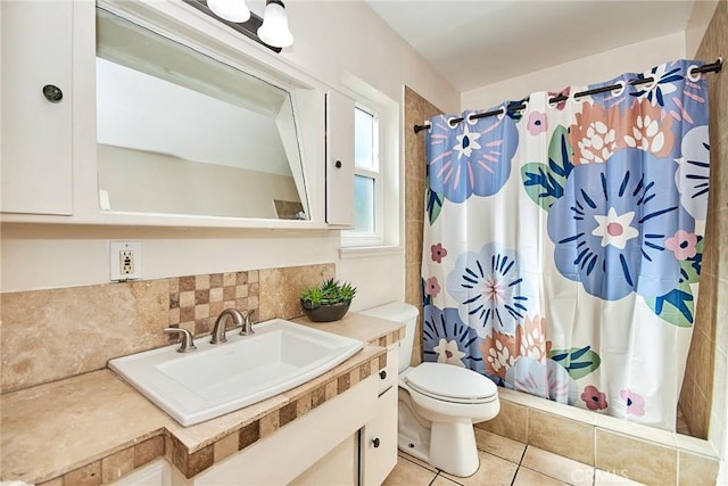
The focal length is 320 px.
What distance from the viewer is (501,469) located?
158 cm

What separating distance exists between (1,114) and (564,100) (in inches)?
87.2

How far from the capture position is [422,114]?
7.49ft

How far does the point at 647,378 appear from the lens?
1.54 metres

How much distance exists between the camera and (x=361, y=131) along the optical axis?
79.3 inches

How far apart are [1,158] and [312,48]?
1199 mm

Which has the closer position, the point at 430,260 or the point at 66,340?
the point at 66,340

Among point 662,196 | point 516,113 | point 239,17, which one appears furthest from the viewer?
point 516,113

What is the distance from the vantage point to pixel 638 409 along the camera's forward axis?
5.17 ft

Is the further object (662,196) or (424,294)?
(424,294)

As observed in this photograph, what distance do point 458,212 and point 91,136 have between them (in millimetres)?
1837

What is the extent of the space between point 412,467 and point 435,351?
0.75 m

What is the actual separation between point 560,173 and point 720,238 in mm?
703

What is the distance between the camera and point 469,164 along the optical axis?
81.0 inches

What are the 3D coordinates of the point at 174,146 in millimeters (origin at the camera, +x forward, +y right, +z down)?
(1018, -605, -309)

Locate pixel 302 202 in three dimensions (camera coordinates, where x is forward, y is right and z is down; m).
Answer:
(1.33, -0.26, -0.17)

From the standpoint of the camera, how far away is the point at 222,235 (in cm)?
115

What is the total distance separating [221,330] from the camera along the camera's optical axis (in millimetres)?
1046

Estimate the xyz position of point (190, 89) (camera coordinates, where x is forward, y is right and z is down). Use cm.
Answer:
(107, -58, -51)

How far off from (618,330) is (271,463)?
1.75 metres

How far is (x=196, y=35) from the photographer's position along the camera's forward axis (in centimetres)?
96

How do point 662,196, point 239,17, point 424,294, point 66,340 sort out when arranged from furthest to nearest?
1. point 424,294
2. point 662,196
3. point 239,17
4. point 66,340

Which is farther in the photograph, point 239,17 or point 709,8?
point 709,8
